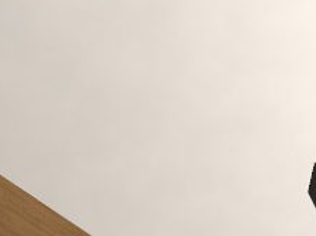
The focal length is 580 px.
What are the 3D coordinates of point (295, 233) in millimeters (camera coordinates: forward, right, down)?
(804, 180, 153)

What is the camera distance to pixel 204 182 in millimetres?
737

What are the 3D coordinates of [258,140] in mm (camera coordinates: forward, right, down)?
(707, 118, 25)

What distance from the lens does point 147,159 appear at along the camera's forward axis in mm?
706

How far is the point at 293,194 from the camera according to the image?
0.763 meters

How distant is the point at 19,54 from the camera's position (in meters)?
0.605

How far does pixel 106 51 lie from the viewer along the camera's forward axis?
61.6 cm

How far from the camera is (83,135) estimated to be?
676 millimetres

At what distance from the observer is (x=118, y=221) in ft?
2.490

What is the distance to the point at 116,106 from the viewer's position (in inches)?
25.86

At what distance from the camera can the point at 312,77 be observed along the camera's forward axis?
0.665m
